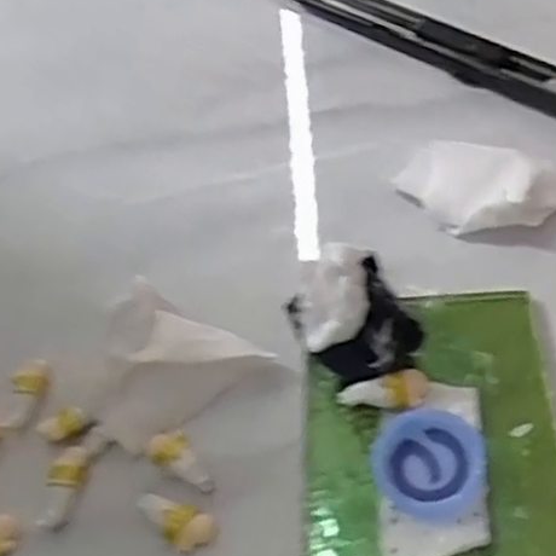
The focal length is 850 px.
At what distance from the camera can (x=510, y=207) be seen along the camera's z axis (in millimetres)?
240

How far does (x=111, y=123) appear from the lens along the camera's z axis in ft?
1.033

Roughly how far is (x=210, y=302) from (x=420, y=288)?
0.062 m

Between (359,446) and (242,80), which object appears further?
(242,80)

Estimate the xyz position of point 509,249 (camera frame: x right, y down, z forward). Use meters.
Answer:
(0.069, -0.008, 0.246)

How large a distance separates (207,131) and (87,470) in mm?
124

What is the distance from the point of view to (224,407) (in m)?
0.236

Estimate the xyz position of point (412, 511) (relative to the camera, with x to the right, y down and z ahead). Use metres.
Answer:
(0.032, 0.056, 0.202)

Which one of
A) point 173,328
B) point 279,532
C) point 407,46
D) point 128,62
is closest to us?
point 279,532

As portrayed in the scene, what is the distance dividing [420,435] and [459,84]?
5.26 inches

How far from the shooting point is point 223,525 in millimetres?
217

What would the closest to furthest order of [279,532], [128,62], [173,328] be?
[279,532] < [173,328] < [128,62]

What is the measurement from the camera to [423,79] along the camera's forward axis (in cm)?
29.3

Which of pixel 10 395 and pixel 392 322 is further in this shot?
pixel 10 395

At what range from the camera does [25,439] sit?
24.3 cm

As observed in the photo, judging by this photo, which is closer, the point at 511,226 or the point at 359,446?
the point at 359,446

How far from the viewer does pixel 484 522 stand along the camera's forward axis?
198 mm

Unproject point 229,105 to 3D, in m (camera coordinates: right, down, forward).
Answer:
(-0.016, -0.060, 0.305)

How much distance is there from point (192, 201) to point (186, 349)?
0.068 meters

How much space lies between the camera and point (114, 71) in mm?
332

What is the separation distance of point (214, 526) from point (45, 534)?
43 mm

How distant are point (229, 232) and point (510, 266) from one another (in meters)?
0.089

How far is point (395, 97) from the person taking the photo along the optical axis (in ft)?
0.959
